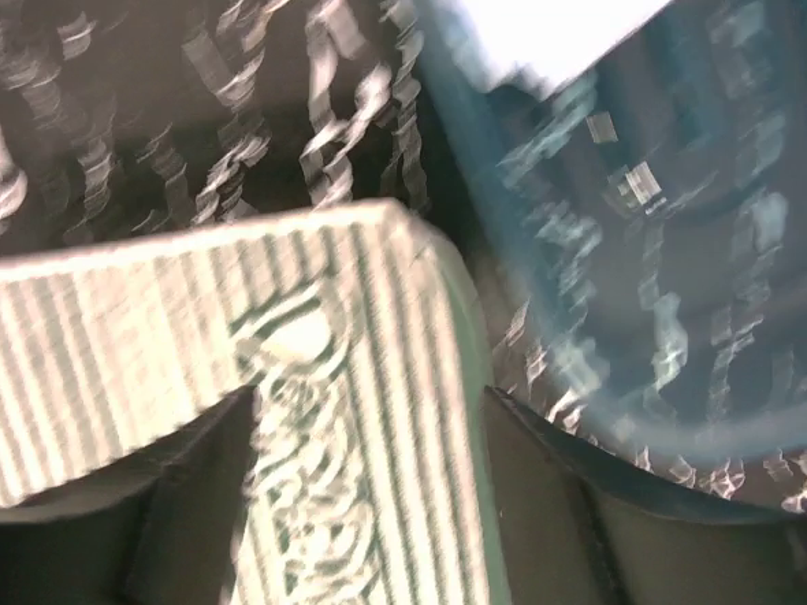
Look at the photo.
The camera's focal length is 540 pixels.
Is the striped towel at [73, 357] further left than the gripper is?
yes
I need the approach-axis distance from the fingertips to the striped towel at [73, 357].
11.4 cm
